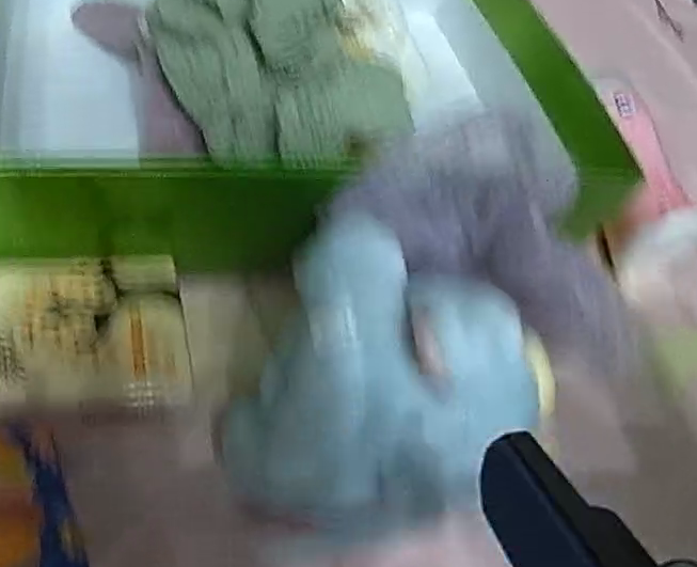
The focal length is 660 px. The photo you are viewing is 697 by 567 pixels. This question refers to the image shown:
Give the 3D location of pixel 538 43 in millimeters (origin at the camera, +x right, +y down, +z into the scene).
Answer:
(105, -124, 323)

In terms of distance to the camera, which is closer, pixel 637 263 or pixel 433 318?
pixel 433 318

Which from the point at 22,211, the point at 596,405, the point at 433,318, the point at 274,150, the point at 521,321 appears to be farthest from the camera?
the point at 596,405

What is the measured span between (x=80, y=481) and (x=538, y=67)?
29.0 centimetres

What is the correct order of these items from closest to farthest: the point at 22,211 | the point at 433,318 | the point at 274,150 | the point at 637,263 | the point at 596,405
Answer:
the point at 433,318, the point at 22,211, the point at 274,150, the point at 596,405, the point at 637,263

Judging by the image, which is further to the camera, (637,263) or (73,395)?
(637,263)

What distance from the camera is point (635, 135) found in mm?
323

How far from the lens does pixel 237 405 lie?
0.671 ft

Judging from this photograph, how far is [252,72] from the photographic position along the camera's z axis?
229 mm

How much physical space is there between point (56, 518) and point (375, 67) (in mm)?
177

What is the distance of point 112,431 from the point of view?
20.2 cm

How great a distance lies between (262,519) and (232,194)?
10.6 cm

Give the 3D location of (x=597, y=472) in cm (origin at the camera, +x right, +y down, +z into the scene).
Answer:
(11.0, 8.1, 26.3)

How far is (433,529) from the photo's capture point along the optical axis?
22.5 centimetres

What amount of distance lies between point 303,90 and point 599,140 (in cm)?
15.5

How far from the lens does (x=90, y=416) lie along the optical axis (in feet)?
0.649

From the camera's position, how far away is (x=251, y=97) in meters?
0.230

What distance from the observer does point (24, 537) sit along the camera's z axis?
5.97 inches

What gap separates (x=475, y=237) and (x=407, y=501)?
0.264 ft

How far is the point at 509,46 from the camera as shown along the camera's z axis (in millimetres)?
345

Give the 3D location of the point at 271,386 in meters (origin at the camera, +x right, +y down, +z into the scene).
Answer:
(-0.021, 0.029, 0.185)

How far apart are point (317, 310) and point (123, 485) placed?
0.088 m

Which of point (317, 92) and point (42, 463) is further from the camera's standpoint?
point (317, 92)
